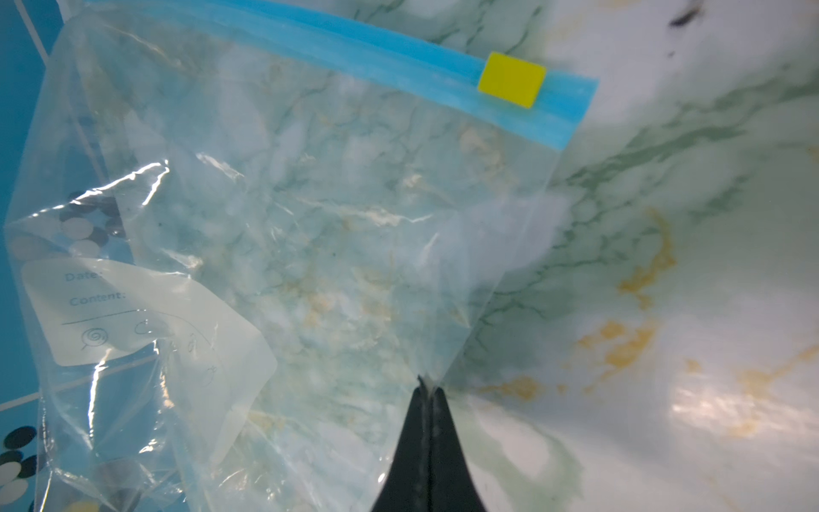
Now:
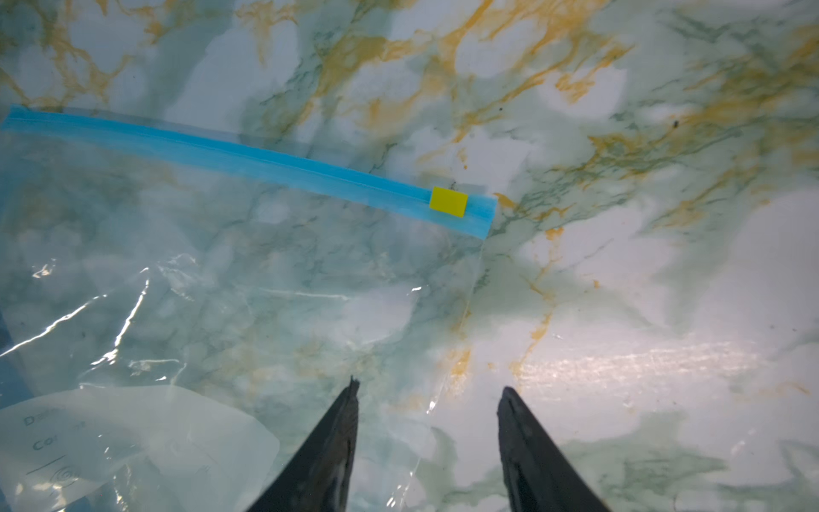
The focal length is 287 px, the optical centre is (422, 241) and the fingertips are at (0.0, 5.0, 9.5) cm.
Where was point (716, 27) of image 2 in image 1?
out of view
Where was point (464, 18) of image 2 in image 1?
out of view
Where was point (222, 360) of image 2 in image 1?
[260, 277]
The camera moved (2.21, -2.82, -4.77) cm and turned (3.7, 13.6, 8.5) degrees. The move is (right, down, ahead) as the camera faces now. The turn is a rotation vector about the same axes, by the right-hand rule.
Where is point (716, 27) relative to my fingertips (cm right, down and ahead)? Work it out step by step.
Match in image 1: out of view, so can't triangulate
Depth by eye ≈ 9.0 cm
Right of the camera ≈ 9.3 cm
Down from the camera ≈ -6.3 cm
From the fingertips = (right, down, depth) - fingertips = (9.3, -6.3, 9.0) - (0.0, 5.0, 9.5) = (9.3, -11.3, -0.5) cm
Between the fingers? no
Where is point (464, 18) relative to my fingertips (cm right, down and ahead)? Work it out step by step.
Match in image 1: out of view, so can't triangulate
Depth by eye ≈ 10.4 cm
Right of the camera ≈ 1.5 cm
Down from the camera ≈ -7.5 cm
From the fingertips = (right, down, depth) - fingertips = (1.5, -7.5, 10.4) - (0.0, 5.0, 9.5) = (1.5, -12.5, 0.9) cm
Between the fingers? no
